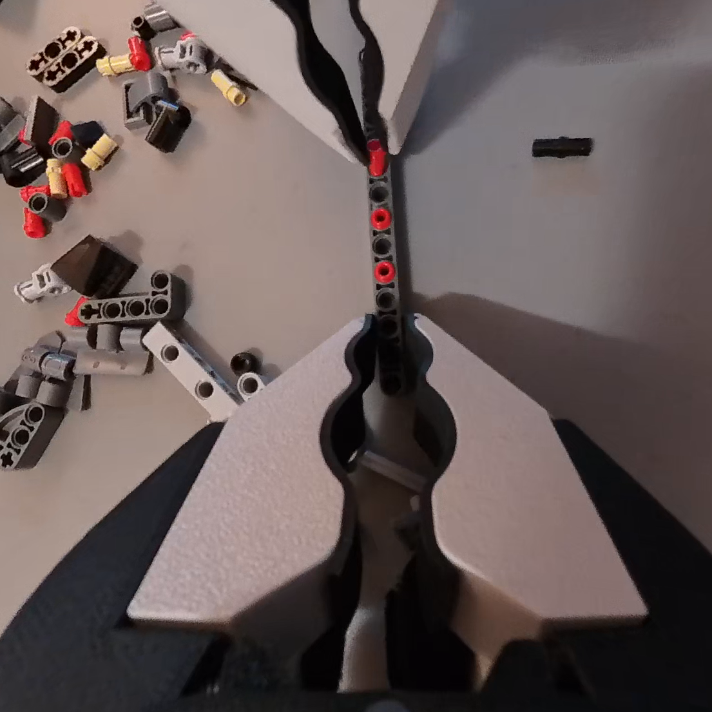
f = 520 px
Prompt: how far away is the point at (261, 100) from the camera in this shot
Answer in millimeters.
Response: ~175 mm

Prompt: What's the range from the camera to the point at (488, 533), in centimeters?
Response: ~7.2 cm

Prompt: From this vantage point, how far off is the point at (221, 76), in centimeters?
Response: ~17.4 cm

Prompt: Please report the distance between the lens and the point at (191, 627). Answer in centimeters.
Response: ~6.3 cm

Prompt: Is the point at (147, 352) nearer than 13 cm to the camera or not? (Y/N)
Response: N

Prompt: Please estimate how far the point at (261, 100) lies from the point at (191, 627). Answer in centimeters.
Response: ~16.1 cm

